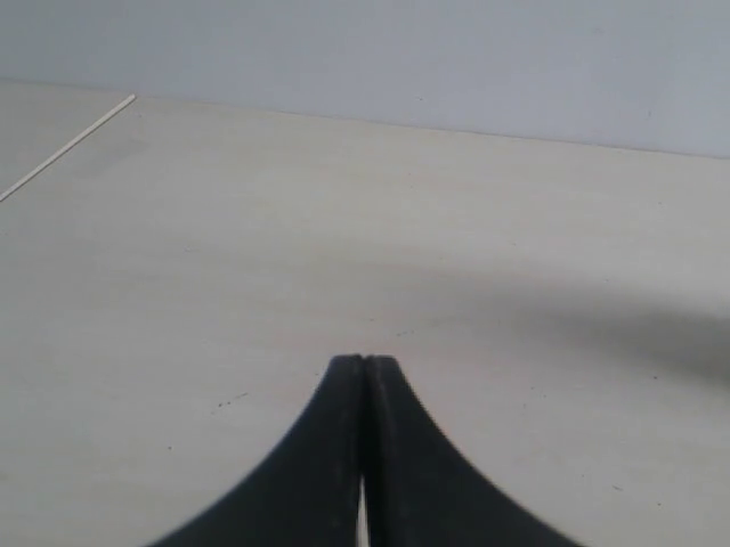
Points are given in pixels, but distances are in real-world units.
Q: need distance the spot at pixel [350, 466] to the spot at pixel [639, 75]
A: 63.2 cm
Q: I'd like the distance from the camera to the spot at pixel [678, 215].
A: 52.6 cm
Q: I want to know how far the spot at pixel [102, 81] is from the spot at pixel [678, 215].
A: 64.2 cm
